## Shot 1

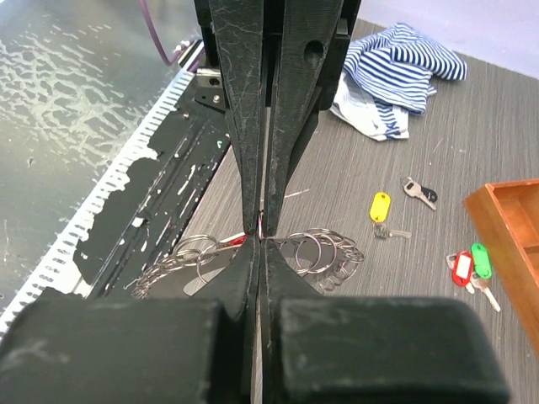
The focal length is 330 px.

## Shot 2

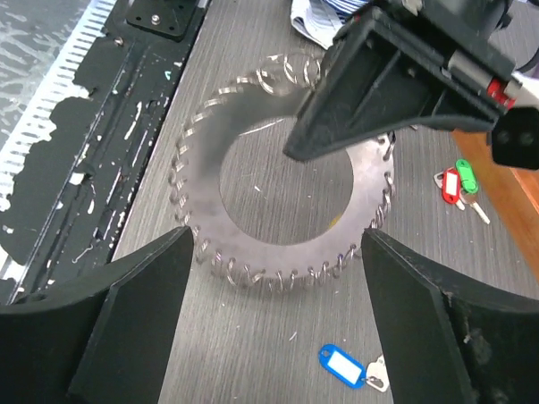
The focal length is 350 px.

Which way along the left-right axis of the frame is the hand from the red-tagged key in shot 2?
left
